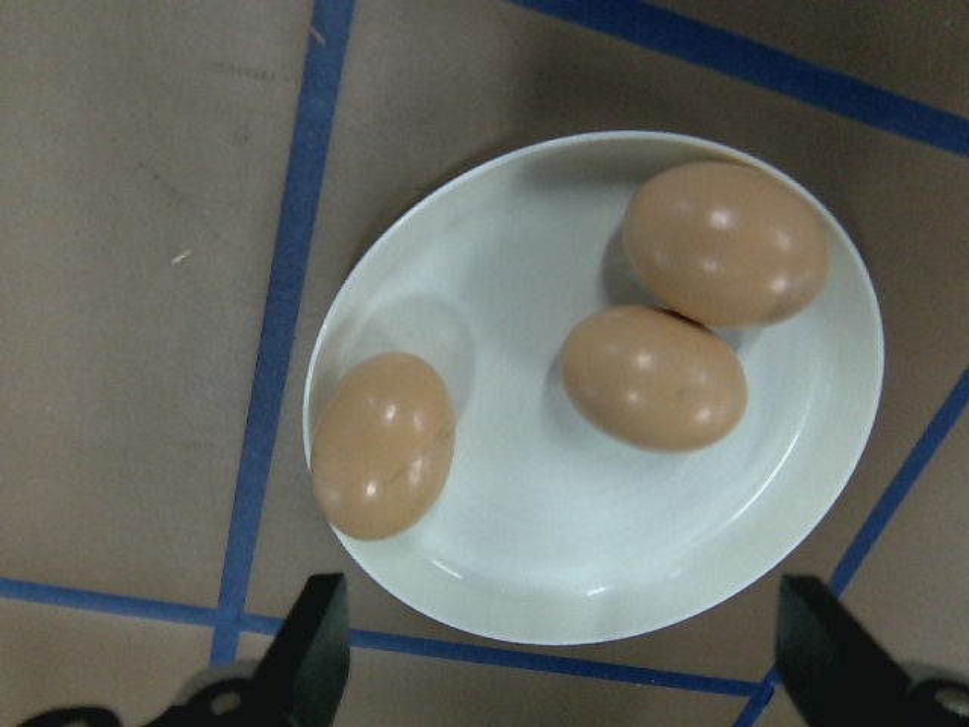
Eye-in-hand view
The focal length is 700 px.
* **the egg span:** 0.05 meters
* **the egg - width:** 0.04 meters
* **proximity winner the plate vs the egg:** the egg
* **Euclidean the plate near (786, 499)–the egg near (656, 377):** 0.10 meters
